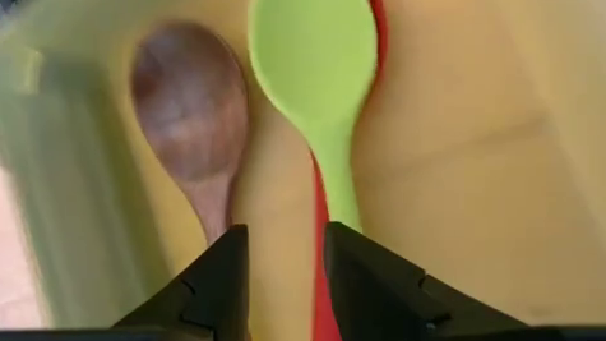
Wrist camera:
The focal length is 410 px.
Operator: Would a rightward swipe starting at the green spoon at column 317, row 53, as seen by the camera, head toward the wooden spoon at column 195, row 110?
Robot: no
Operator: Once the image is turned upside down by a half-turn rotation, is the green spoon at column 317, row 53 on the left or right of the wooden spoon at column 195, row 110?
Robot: left
